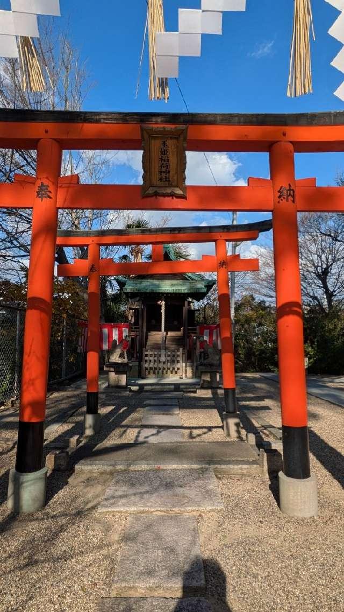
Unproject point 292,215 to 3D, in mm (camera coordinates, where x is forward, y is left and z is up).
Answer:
(3598, -1302, 975)

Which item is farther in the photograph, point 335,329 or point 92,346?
point 335,329

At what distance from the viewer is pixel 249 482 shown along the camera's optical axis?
3.87m

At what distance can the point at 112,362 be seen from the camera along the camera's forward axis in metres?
10.4

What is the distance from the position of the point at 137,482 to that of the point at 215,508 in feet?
3.18

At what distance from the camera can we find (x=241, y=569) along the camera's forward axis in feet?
7.79

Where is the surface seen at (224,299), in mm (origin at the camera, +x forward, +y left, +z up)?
(6402, -1007, 134)

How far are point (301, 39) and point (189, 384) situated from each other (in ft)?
31.7

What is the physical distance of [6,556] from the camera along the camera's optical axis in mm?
2537

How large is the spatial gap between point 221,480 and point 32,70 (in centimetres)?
472

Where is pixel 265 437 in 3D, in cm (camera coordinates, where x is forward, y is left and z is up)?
(524, -148, -207)

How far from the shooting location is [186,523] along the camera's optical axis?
2.95 meters

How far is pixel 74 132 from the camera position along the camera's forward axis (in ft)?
11.9

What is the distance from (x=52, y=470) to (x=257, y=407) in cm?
532

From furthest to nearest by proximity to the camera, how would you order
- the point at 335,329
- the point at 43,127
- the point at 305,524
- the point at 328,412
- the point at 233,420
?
the point at 335,329 → the point at 328,412 → the point at 233,420 → the point at 43,127 → the point at 305,524

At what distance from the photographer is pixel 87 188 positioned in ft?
12.4

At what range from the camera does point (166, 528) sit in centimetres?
286

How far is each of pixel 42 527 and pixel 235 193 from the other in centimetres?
382

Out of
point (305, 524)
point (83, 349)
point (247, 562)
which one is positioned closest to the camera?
point (247, 562)

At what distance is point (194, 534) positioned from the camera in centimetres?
276

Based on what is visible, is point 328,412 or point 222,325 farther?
point 328,412

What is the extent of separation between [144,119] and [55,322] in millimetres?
7968

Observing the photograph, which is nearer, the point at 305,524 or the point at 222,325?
the point at 305,524
